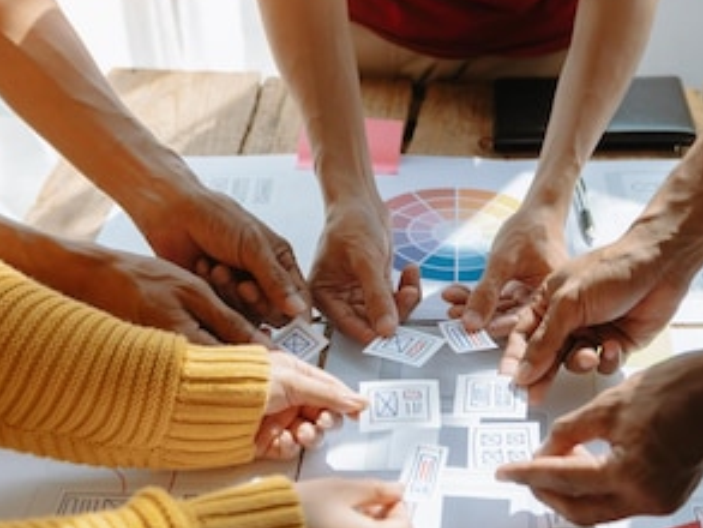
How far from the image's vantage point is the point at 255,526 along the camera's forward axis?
0.70 metres

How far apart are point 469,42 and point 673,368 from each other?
0.72 metres

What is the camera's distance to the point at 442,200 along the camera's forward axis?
4.02ft

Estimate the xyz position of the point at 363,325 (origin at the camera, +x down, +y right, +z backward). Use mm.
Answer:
(63, 13, -1023)

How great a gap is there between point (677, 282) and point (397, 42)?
596 millimetres

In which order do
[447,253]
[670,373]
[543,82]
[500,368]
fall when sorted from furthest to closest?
[543,82] > [447,253] > [500,368] > [670,373]

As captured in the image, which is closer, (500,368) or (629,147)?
(500,368)

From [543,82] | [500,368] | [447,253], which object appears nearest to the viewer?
[500,368]

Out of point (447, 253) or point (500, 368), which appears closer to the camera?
point (500, 368)

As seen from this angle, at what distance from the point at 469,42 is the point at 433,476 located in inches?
29.0

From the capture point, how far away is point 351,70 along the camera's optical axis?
125 centimetres

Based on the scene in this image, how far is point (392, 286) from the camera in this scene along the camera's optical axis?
107cm

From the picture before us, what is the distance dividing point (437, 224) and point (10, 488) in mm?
571

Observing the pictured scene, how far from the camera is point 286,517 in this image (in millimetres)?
709

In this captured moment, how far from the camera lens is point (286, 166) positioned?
1.29 m

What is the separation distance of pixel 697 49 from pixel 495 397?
162 cm

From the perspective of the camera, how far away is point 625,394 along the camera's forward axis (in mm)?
819

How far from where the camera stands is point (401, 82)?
4.72ft

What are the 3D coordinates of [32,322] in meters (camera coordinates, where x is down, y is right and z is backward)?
(0.05, -0.26, -0.83)

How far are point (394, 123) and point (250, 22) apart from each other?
3.57ft

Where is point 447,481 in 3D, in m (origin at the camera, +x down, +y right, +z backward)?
(0.19, 0.08, -0.85)

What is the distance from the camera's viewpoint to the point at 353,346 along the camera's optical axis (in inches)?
40.1

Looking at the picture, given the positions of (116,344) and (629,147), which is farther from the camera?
(629,147)
